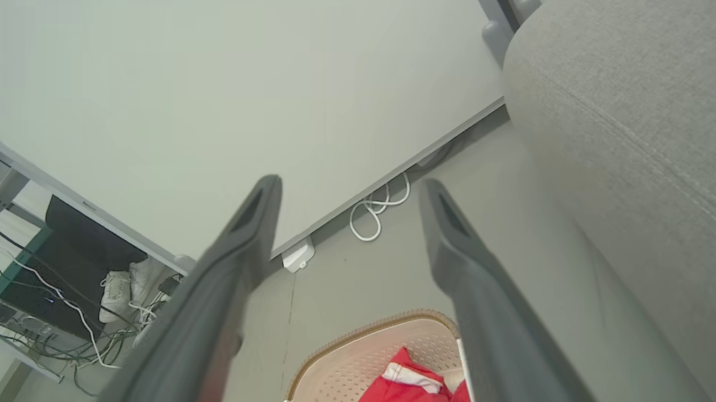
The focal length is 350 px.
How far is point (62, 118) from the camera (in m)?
0.708
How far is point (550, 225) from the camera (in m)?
0.592
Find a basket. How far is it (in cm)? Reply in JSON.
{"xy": [331, 380], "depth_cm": 54.3}
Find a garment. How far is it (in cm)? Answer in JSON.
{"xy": [90, 238], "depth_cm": 150.7}
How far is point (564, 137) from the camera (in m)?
0.305
